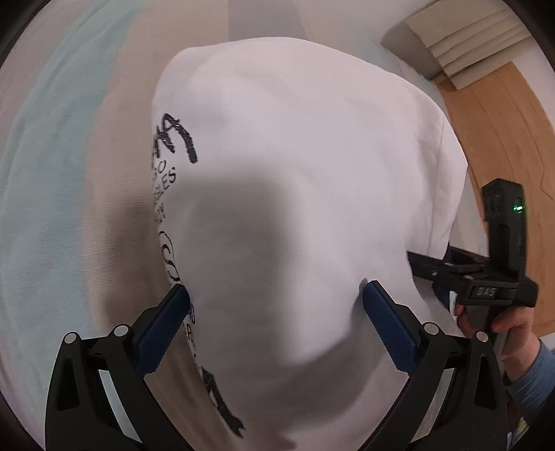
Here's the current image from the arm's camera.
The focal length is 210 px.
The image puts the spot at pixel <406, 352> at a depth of 60 mm.
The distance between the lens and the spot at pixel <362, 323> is 105 mm.
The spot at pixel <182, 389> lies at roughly 111 mm from the camera.
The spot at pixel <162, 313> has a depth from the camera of 79 mm.
